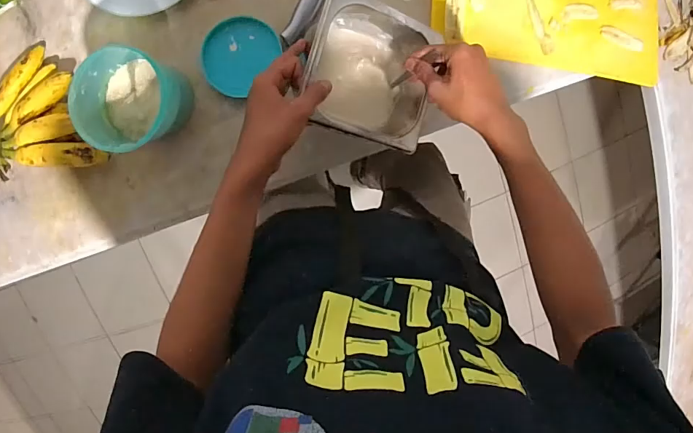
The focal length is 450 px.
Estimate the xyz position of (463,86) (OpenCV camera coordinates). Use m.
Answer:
(0.126, -0.137, 0.450)

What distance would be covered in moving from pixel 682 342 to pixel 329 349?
0.993m

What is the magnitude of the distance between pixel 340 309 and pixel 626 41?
648 millimetres

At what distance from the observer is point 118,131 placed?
0.490 metres

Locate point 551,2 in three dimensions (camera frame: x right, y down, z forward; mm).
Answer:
(323, -324, 585)

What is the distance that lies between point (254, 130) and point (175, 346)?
0.733ft

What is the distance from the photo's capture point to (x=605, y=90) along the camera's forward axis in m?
1.359

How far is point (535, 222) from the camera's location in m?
0.421

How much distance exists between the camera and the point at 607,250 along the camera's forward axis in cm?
148.7

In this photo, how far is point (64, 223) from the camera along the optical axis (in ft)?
1.921

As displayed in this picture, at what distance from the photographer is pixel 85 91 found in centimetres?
41.9

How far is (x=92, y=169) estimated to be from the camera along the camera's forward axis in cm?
57.2

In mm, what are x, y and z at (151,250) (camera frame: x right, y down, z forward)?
(-619, 119, 1330)

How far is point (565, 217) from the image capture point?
1.330 ft

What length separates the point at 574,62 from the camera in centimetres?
61.0
